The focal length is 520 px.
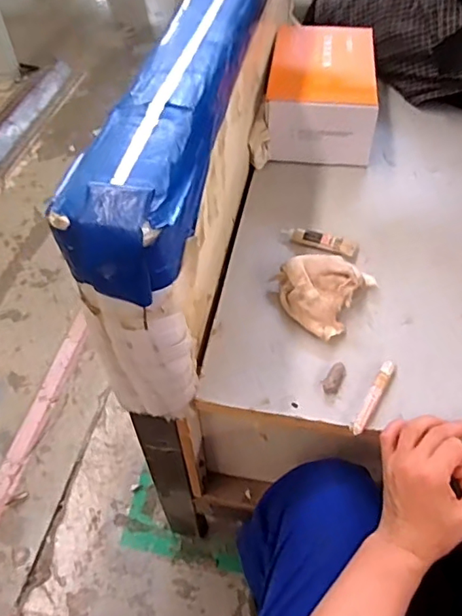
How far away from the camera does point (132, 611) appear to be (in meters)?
0.873

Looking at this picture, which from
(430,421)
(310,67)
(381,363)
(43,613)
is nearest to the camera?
(430,421)

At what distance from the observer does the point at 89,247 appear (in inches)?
14.24

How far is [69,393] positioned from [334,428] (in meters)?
0.759

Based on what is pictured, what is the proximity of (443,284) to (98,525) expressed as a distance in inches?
28.80

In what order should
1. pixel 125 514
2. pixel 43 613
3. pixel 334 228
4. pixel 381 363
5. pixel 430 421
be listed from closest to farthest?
pixel 430 421
pixel 381 363
pixel 334 228
pixel 43 613
pixel 125 514

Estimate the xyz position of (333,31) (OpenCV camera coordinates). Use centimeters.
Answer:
(16.6, -44.9, 83.2)

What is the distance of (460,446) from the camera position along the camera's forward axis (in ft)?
1.529

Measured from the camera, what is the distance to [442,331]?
57.6cm

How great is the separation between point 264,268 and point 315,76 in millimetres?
319

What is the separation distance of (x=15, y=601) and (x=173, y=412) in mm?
601

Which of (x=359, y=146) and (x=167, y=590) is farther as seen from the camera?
(x=167, y=590)

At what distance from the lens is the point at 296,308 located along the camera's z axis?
0.587 m

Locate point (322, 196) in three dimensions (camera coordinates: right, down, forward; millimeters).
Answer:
(128, -156, 723)

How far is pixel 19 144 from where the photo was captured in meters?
1.685

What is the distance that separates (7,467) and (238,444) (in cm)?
58.5

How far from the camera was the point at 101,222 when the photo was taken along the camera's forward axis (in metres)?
0.352

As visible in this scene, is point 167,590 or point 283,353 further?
point 167,590

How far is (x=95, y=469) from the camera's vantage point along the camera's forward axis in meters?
1.024

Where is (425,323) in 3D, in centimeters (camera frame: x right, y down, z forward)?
(21.6, 1.6, 58.4)

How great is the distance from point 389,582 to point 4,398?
931 millimetres

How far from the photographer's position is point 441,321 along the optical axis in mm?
584

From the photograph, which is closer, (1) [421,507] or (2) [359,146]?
(1) [421,507]
